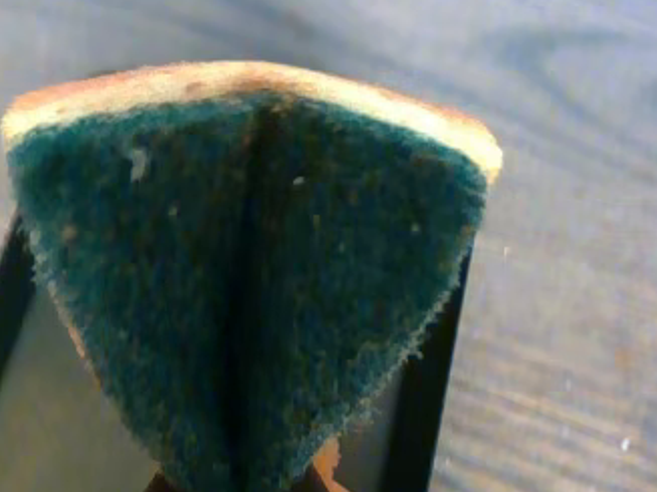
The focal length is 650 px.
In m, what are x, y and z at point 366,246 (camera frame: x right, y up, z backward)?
(0.004, 0.000, -0.072)

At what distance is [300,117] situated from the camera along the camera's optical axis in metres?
0.070

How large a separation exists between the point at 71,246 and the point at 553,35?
37.7 centimetres

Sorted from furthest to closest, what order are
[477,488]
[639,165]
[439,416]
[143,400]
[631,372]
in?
[639,165], [631,372], [477,488], [439,416], [143,400]

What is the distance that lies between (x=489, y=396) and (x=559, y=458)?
4.1 cm

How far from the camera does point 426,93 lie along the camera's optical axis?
361 mm

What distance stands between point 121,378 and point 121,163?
0.077 ft

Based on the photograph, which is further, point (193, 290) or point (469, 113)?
point (469, 113)

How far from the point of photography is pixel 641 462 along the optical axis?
32.4 cm

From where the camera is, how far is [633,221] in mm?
362

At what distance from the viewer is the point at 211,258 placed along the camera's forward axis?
0.071 metres

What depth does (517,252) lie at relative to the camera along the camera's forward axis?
0.343 meters

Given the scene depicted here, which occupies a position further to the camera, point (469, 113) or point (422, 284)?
point (469, 113)

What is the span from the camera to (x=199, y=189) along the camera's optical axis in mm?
69

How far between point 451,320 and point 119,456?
15.4cm

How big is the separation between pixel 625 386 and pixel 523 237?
0.276 ft

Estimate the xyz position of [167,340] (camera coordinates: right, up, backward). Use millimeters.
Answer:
(-18, -10, -70)

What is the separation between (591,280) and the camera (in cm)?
34.7

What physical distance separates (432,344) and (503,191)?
0.328 ft

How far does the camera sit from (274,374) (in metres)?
0.074

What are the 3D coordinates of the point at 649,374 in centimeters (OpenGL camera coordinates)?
(15.2, -6.2, -33.8)

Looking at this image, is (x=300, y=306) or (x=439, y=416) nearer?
(x=300, y=306)

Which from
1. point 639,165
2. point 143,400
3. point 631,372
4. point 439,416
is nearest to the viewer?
point 143,400
